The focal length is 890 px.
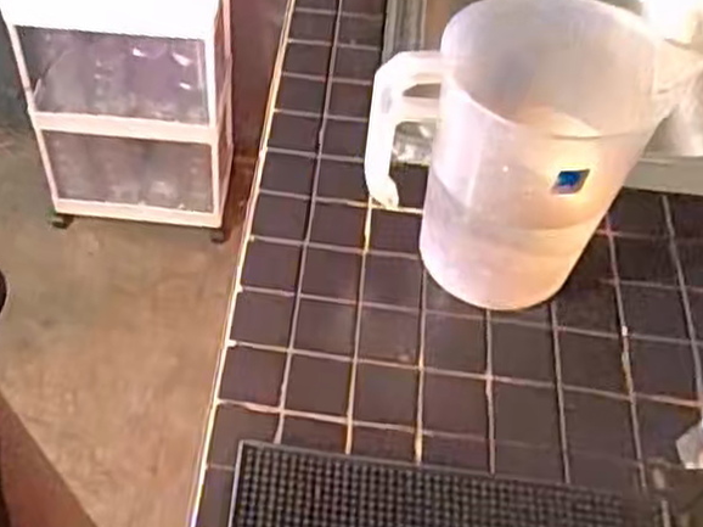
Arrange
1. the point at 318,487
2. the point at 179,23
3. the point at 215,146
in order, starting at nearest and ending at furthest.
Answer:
the point at 318,487
the point at 179,23
the point at 215,146

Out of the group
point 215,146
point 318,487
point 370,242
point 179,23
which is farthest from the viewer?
point 215,146

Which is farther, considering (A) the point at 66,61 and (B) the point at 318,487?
(A) the point at 66,61

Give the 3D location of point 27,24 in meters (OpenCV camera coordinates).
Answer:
(-0.554, -0.407, 1.421)

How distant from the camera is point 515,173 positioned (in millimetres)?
613

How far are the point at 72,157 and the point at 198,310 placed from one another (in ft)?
1.306

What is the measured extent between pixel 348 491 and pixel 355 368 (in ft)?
0.315

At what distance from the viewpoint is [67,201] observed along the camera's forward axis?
1.778m

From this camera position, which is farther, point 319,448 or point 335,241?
point 335,241

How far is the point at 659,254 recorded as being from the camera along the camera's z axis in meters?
0.794

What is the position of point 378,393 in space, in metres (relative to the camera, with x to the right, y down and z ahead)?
(0.017, 0.096, 0.695)

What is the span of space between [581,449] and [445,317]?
0.135 metres

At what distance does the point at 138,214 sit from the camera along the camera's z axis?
180.2 cm

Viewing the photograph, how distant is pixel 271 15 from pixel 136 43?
299 millimetres

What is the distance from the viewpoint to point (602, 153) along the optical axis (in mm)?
582

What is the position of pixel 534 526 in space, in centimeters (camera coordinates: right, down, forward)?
(11.7, 17.2, 63.8)

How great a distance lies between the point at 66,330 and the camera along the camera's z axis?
5.417 ft

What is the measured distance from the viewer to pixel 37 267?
170.2 cm

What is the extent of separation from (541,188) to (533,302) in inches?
6.35

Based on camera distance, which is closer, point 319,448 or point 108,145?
point 319,448

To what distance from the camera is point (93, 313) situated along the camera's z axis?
1686mm

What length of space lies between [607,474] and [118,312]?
3.899 ft

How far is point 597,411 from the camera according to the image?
70.9cm
